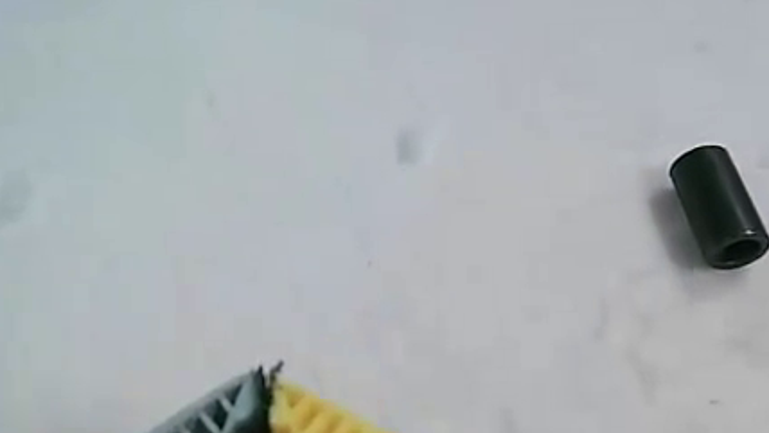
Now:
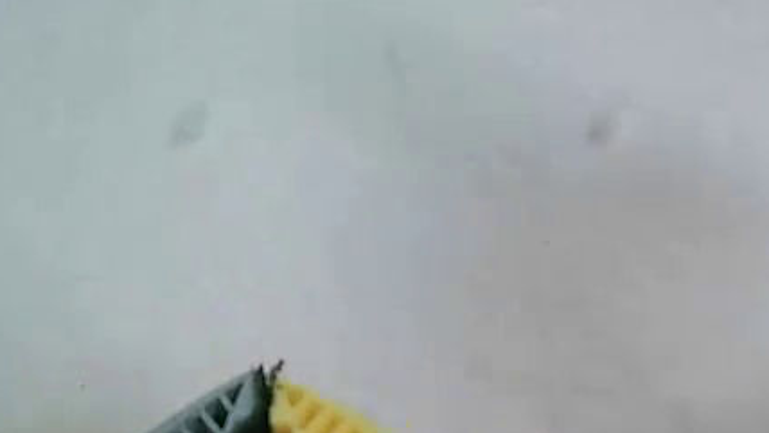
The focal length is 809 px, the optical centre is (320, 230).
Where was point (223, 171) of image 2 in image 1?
[58, 238]
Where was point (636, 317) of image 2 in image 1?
[456, 320]
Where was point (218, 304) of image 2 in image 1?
[61, 372]
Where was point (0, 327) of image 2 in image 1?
out of view
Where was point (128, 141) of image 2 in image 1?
out of view
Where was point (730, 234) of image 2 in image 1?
[532, 230]
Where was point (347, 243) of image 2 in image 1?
[184, 291]
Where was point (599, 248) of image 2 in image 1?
[418, 261]
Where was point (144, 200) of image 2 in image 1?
out of view
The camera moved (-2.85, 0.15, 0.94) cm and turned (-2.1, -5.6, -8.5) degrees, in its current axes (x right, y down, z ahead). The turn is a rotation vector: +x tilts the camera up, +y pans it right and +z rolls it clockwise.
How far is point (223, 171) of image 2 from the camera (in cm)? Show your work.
Same point in image 1: (58, 238)
Lens distortion: small
With the camera's turn undone = (58, 238) rotated by (2.1, 5.6, 8.5) degrees = (146, 177)
Shift in x = 146 - 223 = -77 px
Pixels from centre = 146 - 320 = -174 px
Depth = (focal length · move right - pixels from centre · move ahead) / shift = (809 · (-2.85) - (-174) · 0.94) / (-77) = (-2305.65 - (-163.56)) / (-77) = -2142.09 / (-77) = 27.8 cm
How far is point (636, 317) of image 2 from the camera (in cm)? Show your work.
Same point in image 1: (456, 320)
Lens distortion: small
With the camera's turn undone = (456, 320) rotated by (2.1, 5.6, 8.5) degrees = (525, 317)
Shift in x = 525 - 636 = -111 px
Pixels from centre = 525 - 320 = 205 px
Depth = (focal length · move right - pixels from centre · move ahead) / shift = (809 · (-2.85) - 205 · 0.94) / (-111) = (-2305.65 - 192.7) / (-111) = -2498.35 / (-111) = 22.5 cm
